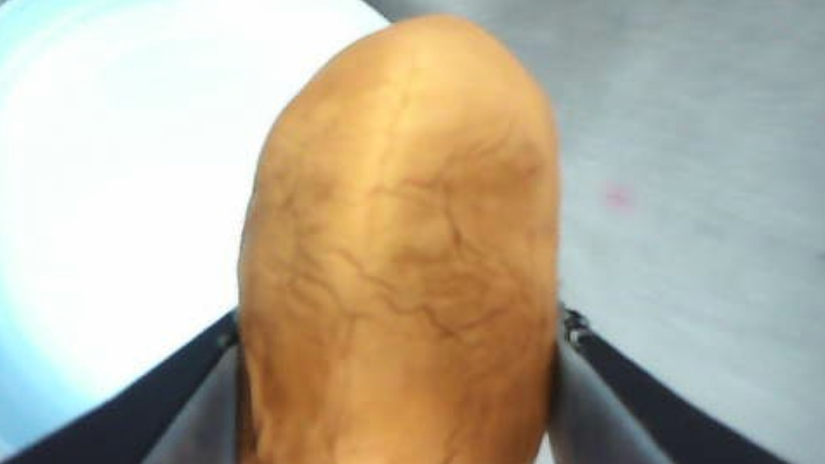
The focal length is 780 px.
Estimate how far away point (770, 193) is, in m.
0.311
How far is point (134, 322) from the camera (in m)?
0.291
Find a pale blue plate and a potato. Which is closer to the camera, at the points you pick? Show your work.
Pale blue plate: pixel (84, 143), depth ≈ 28.6 cm
Potato: pixel (396, 273), depth ≈ 10.0 cm
Compare the depths: 10.0 < 28.6
Closer to the camera: potato
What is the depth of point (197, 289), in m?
0.292
